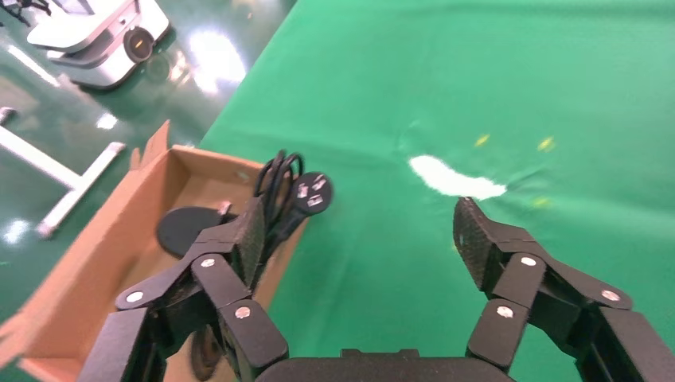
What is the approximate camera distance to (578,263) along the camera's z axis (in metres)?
0.30

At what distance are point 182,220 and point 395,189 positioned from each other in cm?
22.3

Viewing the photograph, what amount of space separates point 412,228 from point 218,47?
6.049ft

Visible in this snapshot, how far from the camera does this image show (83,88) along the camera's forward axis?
1.87m

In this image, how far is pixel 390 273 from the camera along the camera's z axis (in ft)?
1.08

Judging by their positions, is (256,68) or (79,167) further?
(79,167)

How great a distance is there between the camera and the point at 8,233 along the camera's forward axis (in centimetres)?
143.0

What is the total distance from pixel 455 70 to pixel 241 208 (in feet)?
1.03

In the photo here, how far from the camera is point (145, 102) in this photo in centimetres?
172.3

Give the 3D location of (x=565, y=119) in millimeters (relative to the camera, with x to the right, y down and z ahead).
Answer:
(249, -83, 376)

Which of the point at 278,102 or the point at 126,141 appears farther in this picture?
the point at 126,141

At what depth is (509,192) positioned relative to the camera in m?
0.35

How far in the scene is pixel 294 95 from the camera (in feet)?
1.54

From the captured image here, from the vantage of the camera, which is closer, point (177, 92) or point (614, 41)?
point (614, 41)

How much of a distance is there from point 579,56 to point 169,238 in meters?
0.51

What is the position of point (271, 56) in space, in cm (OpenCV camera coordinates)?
(-10.1, -20.7, 51.6)

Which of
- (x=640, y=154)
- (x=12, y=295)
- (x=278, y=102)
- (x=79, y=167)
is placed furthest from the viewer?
(x=79, y=167)

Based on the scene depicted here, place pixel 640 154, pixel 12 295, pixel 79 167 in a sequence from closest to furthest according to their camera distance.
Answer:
1. pixel 640 154
2. pixel 12 295
3. pixel 79 167

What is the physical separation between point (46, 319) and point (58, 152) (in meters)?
1.75

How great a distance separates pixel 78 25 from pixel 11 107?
0.69m

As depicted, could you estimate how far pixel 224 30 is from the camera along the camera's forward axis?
189.9 cm

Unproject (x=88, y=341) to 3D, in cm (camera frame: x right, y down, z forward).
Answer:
(-25.4, 14.9, 34.9)

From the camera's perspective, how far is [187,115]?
5.304ft
